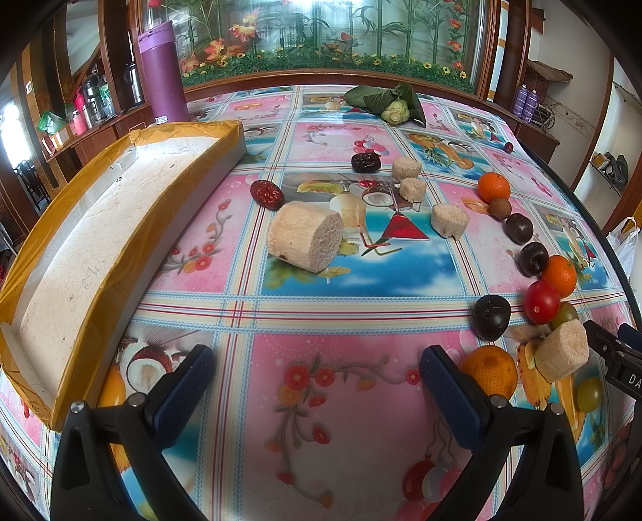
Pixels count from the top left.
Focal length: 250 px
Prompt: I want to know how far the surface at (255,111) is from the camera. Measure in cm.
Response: Looks like 34.5 cm.

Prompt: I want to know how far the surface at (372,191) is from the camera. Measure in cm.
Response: Looks like 19.0 cm.

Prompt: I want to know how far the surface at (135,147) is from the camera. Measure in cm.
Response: Looks like 22.9 cm.

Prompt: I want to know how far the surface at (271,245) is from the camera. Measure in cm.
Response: Looks like 12.9 cm.

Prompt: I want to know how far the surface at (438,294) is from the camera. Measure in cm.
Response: Looks like 13.4 cm.

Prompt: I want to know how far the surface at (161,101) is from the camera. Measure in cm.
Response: Looks like 26.9 cm.

